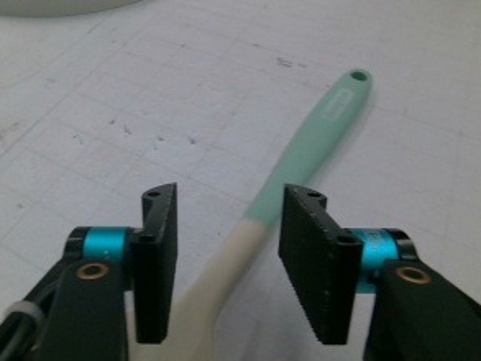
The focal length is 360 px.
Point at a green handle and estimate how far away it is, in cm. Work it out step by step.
Position in the image: (329, 120)
Endpoints: (295, 135), (324, 158)
Apparent size = √((324 − 295)² + (158 − 135)²) = 37 px
True size ≈ 1.6 cm
Distance = focal length × true size / apparent size = 360 × 1.6 / 37 = 15.6 cm
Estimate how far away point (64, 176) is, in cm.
14.7
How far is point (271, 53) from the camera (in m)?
0.19
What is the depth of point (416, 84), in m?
0.18
